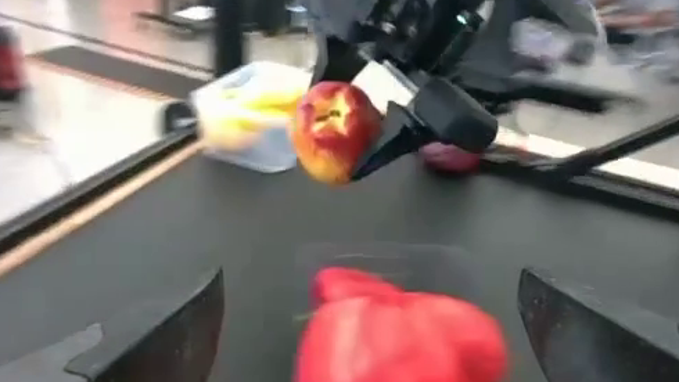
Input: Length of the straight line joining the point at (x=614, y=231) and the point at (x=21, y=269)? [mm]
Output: 677 millimetres
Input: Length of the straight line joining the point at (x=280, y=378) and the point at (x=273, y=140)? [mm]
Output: 322 millimetres
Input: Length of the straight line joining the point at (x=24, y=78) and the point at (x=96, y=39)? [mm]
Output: 1299 millimetres
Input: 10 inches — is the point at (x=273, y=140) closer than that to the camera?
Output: no
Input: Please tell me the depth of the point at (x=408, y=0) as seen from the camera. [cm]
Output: 28.7 centimetres
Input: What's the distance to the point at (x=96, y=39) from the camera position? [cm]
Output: 386.7 centimetres
